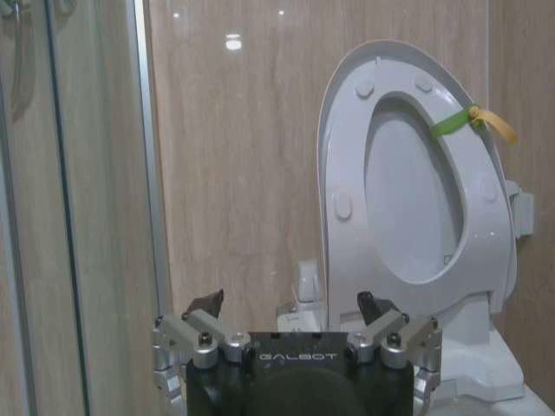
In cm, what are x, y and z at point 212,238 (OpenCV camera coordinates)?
(-20.3, 6.4, 87.5)

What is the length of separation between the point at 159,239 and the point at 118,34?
1.386ft

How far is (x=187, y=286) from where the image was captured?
2.850 ft

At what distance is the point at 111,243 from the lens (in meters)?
0.622

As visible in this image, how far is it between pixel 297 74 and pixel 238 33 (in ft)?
0.693

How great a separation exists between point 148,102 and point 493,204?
87.7 centimetres

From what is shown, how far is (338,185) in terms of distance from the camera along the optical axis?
566 millimetres

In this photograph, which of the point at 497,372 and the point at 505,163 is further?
the point at 505,163

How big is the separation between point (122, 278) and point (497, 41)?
1.290 metres

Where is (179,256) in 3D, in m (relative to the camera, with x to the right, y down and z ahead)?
(-0.305, 0.106, 0.867)

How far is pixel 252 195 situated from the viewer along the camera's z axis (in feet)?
2.908

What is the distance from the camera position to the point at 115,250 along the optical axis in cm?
63.8

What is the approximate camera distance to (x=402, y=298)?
552mm

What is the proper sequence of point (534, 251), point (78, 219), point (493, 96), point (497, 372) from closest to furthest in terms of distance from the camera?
1. point (78, 219)
2. point (497, 372)
3. point (534, 251)
4. point (493, 96)

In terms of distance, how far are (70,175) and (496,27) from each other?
1.278 metres

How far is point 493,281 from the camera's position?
569 mm

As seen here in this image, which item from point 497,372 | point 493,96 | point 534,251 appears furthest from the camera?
point 493,96

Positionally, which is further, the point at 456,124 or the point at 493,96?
the point at 493,96

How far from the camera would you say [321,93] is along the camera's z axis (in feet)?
2.980

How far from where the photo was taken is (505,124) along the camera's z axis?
57.7cm

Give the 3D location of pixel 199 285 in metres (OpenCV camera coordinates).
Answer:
(-0.242, 0.173, 0.872)

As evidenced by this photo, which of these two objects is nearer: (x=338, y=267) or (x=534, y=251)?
(x=338, y=267)

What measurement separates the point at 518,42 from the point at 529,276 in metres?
0.557
